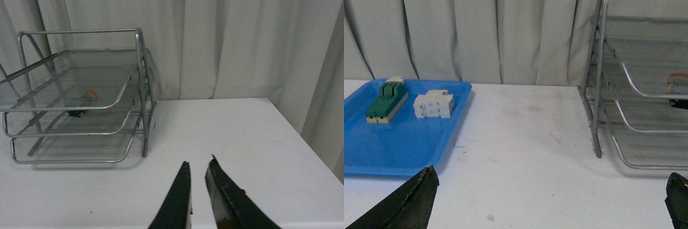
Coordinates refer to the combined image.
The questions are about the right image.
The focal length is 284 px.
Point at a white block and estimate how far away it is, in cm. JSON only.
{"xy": [435, 104], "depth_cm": 59.7}
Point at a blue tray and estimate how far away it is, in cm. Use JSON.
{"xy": [345, 143], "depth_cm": 53.5}
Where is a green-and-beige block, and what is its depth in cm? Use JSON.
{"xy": [387, 101], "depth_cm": 61.3}
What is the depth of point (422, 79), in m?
0.718
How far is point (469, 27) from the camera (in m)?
0.656
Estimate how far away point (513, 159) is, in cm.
50.2
